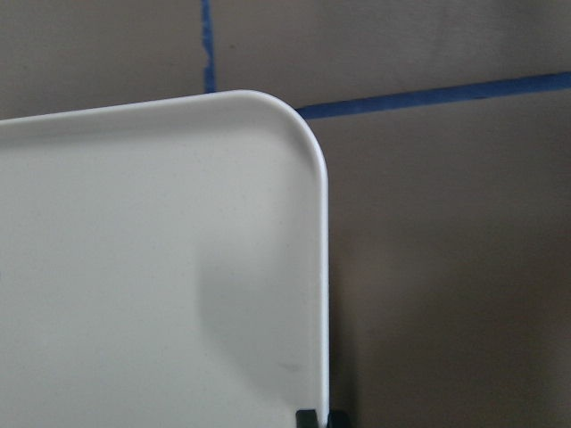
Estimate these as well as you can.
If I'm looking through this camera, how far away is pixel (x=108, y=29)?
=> It's 0.356 m away.
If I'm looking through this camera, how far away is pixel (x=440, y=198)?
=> It's 0.270 m away.
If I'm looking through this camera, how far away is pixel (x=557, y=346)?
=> It's 0.248 m away.
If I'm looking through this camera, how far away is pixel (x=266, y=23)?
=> It's 0.309 m away.
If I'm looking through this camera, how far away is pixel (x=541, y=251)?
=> It's 0.252 m away.
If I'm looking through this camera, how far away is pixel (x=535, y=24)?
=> It's 0.253 m away.
